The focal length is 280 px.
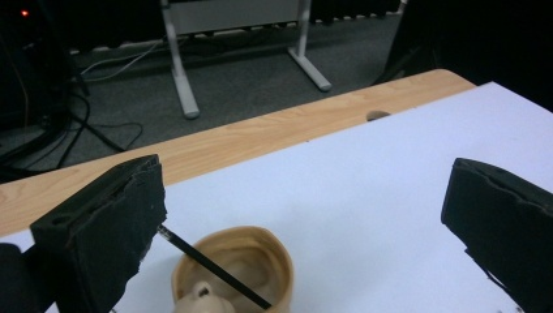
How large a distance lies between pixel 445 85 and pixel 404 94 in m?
0.10

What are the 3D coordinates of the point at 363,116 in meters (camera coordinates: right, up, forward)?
(0.140, 0.065, 0.457)

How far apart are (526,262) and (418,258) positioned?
0.781ft

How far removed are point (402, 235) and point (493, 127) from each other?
271 mm

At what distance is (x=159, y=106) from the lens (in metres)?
1.41

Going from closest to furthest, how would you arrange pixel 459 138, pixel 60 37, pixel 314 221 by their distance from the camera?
pixel 314 221
pixel 459 138
pixel 60 37

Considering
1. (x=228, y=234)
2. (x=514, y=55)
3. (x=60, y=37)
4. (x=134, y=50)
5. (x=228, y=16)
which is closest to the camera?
(x=228, y=234)

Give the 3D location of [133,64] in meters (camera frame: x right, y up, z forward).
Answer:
(-0.844, 0.546, 1.663)

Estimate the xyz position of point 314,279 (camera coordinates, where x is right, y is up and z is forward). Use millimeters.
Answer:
(35, -111, 255)

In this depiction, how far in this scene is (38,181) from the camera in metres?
0.34

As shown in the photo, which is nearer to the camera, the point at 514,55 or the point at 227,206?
the point at 227,206

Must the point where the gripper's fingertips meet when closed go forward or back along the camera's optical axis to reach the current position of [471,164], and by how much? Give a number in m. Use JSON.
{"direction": "back", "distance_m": 0.034}

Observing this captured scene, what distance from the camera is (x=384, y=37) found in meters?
2.08

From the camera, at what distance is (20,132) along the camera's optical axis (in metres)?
1.22

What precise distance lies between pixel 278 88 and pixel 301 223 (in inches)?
52.66

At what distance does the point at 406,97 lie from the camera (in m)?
0.50

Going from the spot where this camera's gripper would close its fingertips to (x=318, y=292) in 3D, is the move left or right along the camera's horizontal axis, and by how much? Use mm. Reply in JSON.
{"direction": "right", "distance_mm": 28}

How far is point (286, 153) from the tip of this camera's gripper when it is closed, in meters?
0.25

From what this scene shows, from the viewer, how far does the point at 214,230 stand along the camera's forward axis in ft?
0.93

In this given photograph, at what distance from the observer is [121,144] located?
1218 mm

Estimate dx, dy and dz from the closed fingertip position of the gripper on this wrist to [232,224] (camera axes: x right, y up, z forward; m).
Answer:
(-0.054, -0.062, 0.176)

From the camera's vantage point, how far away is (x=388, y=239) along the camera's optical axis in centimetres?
28.7

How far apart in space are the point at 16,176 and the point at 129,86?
67.1cm

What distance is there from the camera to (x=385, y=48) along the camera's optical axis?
1.95 metres

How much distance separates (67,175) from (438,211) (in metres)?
0.44

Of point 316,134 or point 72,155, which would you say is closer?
point 316,134

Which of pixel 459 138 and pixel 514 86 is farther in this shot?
pixel 514 86
